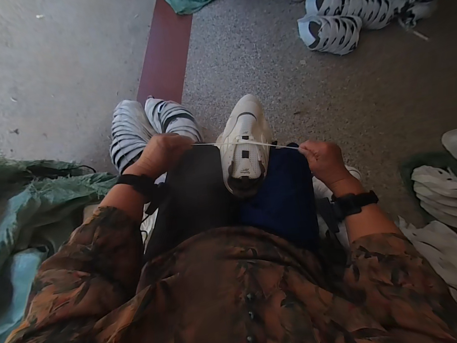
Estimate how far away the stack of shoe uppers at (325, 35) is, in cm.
108.1
